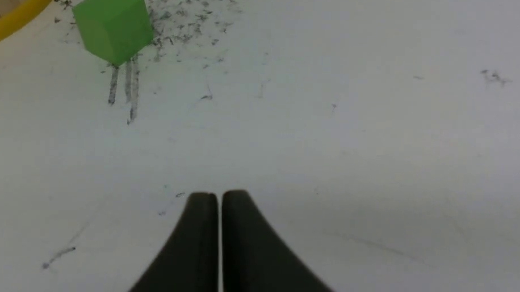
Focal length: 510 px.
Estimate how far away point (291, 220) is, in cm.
23.5
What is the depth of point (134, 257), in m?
0.231
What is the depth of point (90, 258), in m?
0.234
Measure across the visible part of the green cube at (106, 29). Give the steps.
Physical size ~ 4.9 cm
Edges: (84, 43), (145, 6)
Apparent size = sqrt((145 - 84)**2 + (43 - 6)**2) = 71 px
